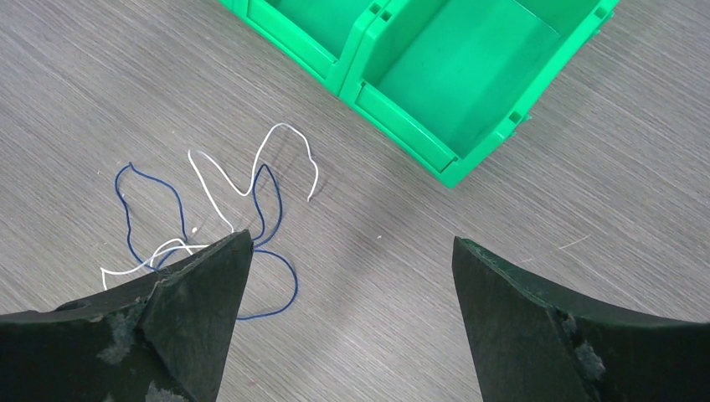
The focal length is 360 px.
**Question:** Determine whether the point at [185, 198] is positioned at a distance of less than 61 cm from the camera.
**Answer:** yep

**Question:** Is the separation between the point at [84, 168] and the camera under 60 cm?
**Answer:** yep

**Question:** How far is the point at [456, 358] from the point at [527, 223]?
**Answer:** It comes to 13.2 cm.

